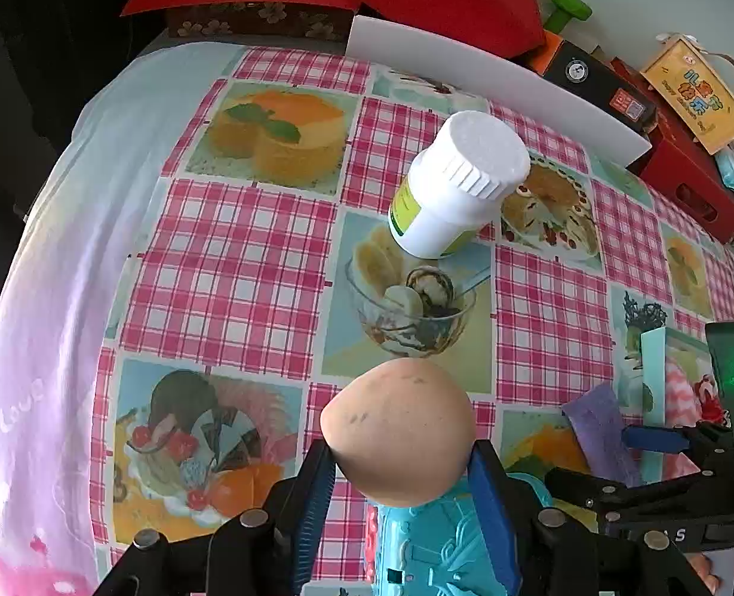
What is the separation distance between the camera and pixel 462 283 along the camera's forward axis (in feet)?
0.840

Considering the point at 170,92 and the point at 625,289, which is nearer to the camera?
the point at 170,92

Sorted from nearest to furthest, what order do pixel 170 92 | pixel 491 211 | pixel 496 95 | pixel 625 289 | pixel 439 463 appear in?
1. pixel 439 463
2. pixel 491 211
3. pixel 170 92
4. pixel 625 289
5. pixel 496 95

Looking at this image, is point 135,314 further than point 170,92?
No

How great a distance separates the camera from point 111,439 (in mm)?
167

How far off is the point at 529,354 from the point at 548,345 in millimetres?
21

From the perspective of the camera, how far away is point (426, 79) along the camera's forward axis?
32.1 centimetres

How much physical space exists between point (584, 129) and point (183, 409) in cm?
50.4

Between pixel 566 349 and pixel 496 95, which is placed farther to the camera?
pixel 496 95

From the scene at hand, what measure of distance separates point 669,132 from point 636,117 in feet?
0.456

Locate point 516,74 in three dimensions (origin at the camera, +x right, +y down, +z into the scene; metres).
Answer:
(0.158, -0.262, 0.334)

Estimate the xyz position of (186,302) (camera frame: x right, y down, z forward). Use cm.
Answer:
(-11.1, -0.1, 20.6)

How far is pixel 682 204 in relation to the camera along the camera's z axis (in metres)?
0.443

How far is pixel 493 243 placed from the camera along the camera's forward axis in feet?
0.895

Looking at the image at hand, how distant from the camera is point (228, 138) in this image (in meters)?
0.251

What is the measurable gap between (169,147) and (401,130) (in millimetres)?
187

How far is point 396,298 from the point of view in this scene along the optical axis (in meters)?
0.240

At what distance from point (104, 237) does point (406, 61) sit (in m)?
0.341

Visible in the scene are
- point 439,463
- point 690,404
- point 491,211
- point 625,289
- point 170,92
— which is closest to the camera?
point 439,463

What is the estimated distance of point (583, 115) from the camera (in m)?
0.354

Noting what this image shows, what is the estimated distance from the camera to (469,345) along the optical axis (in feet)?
0.786

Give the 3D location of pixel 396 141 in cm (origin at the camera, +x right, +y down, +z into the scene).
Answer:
(2.2, -13.1, 28.4)

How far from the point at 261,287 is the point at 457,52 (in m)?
0.327
